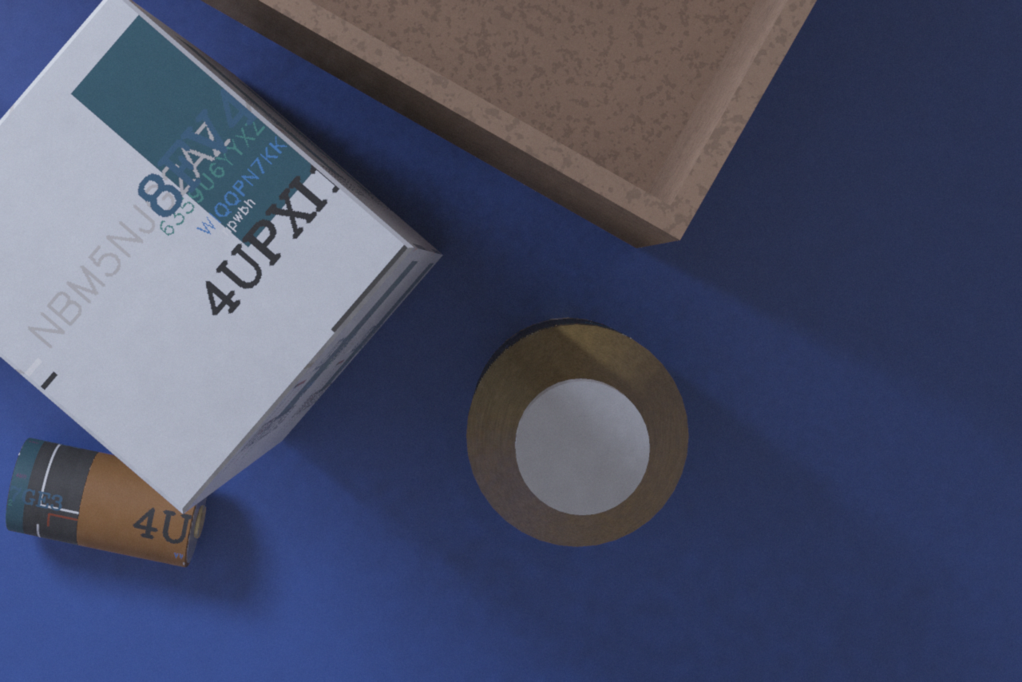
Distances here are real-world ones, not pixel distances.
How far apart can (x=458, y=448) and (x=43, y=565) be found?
120mm

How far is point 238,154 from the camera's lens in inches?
18.09

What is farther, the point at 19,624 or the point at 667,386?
the point at 19,624

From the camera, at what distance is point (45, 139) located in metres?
0.46

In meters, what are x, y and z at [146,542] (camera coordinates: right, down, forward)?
(-0.098, 0.054, 0.642)

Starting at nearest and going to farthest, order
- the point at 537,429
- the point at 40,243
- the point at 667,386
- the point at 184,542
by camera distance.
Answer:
the point at 40,243 < the point at 537,429 < the point at 667,386 < the point at 184,542

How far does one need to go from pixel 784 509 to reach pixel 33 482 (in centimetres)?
20.6

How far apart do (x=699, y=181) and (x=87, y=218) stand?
4.94 inches

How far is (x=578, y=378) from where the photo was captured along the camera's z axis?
1.807 feet

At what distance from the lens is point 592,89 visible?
65.9cm

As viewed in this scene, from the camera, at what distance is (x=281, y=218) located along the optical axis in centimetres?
46.0

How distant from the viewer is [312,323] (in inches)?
18.13

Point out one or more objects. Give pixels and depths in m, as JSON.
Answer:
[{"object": "bottle", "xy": [576, 433], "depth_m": 0.533}]

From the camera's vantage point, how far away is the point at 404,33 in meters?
0.66

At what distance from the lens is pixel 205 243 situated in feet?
1.51

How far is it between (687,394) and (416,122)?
0.11 metres

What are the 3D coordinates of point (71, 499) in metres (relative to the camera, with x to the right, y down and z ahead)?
(-0.118, 0.042, 0.639)

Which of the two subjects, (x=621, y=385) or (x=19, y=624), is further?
(x=19, y=624)
